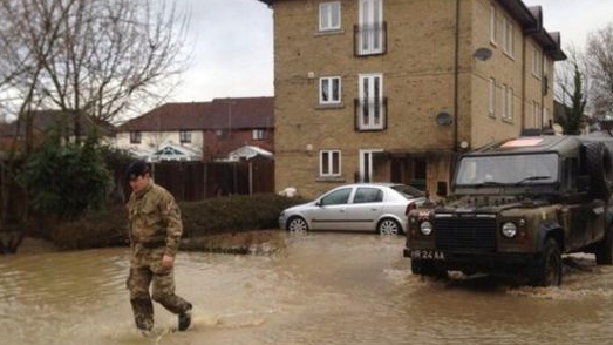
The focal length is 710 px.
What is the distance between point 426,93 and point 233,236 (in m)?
11.6

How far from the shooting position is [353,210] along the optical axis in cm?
1790

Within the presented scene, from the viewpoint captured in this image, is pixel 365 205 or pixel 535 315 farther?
pixel 365 205

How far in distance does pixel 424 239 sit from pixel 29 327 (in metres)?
5.10

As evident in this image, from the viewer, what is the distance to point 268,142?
218 ft

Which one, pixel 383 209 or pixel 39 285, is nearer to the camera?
pixel 39 285

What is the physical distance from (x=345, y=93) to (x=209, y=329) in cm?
2032

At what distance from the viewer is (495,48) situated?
28.5m

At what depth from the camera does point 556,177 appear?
10308mm

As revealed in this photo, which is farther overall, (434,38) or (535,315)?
(434,38)

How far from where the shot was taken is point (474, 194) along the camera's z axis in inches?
418

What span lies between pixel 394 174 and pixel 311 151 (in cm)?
342

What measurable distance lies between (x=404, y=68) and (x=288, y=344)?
20.3 metres

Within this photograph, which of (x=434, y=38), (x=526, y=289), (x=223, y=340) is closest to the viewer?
(x=223, y=340)

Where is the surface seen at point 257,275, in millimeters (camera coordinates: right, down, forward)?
(-792, 1649, 11504)

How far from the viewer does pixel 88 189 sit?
53.1ft

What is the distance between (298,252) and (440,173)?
40.1ft

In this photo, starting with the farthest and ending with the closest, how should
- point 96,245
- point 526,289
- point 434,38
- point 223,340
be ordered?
point 434,38 > point 96,245 > point 526,289 > point 223,340

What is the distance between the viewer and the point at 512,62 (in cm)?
3191

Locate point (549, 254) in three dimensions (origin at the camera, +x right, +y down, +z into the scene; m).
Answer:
(3.19, 1.07, 9.44)

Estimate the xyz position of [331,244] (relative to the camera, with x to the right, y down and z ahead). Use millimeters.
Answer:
(537, 1574, 15633)

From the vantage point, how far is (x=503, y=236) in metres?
9.14

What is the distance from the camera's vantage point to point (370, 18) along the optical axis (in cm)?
2671
